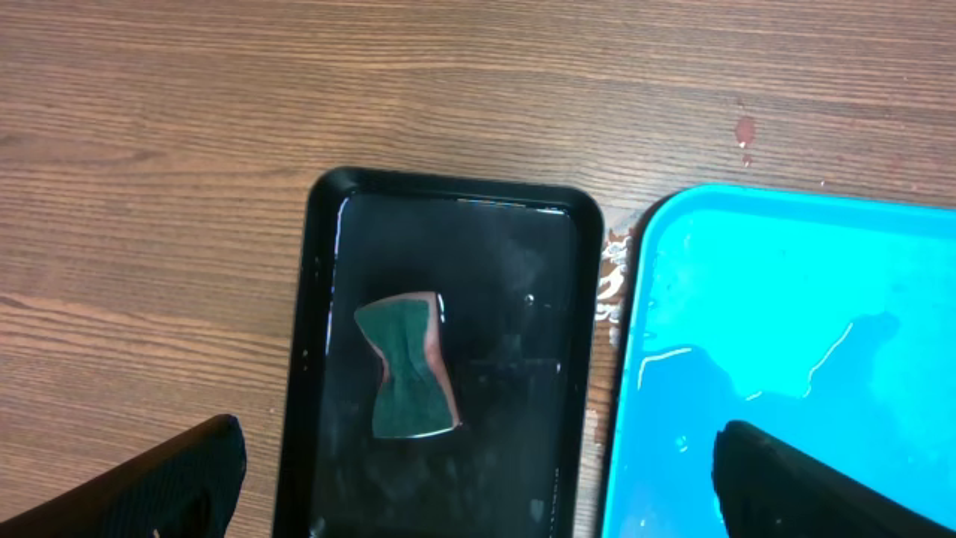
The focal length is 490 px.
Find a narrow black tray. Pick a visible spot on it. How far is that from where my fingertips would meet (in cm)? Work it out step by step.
Where the fingertips would meet: at (475, 442), depth ≈ 9.5 cm
Narrow black tray: at (483, 241), depth ≈ 33.8 cm
Forward = object depth - fingertip depth = 33.8 - 9.5 = 24.3 cm
Right of the fingertips ≈ 0.3 cm
Down from the fingertips ≈ -5.4 cm
Total distance = sqrt(forward^2 + right^2 + down^2) = sqrt(24.3^2 + 0.3^2 + (-5.4)^2) = 24.9 cm
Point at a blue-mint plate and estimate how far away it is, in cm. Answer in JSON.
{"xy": [792, 334], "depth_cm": 32.3}
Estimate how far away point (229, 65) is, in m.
0.358
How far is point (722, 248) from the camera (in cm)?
32.8
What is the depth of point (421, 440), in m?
0.335
